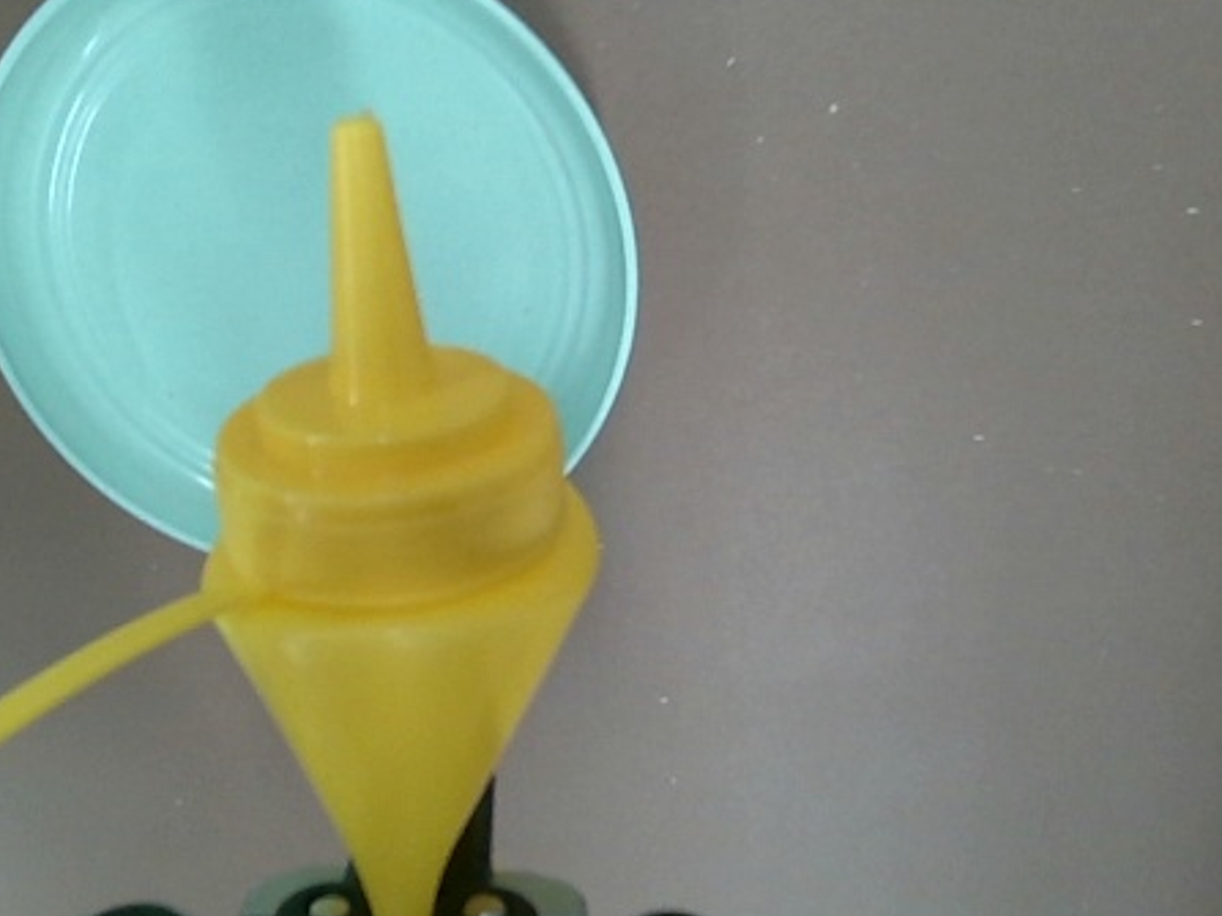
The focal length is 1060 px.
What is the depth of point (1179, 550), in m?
0.365
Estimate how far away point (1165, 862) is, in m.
0.433
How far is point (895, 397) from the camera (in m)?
0.345
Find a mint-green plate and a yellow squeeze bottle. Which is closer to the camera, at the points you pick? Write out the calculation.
Mint-green plate: at (148, 143), depth ≈ 31.3 cm
Yellow squeeze bottle: at (408, 553), depth ≈ 11.0 cm
Comparison: 11.0 < 31.3
Closer to the camera: yellow squeeze bottle
